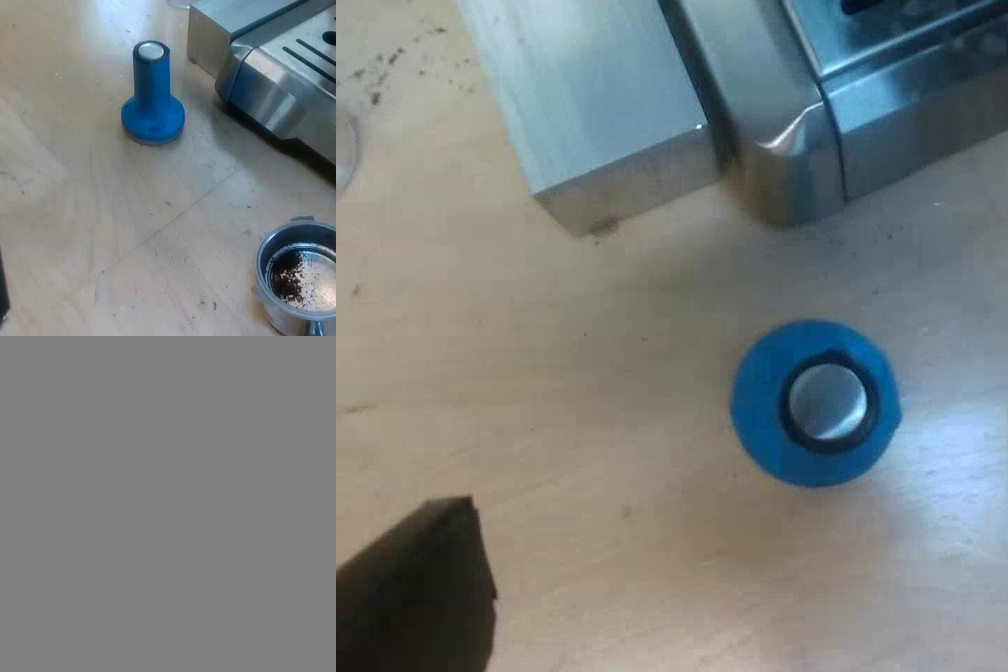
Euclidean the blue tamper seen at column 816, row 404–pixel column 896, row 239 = 3.7 inches.
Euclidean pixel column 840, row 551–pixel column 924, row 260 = 3.7 inches.
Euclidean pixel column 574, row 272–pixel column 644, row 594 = 4.1 inches.
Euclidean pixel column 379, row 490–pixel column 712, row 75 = 6.4 inches.
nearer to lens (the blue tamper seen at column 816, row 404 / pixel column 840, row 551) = The blue tamper seen at column 816, row 404.
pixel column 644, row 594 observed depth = 10.3 inches.
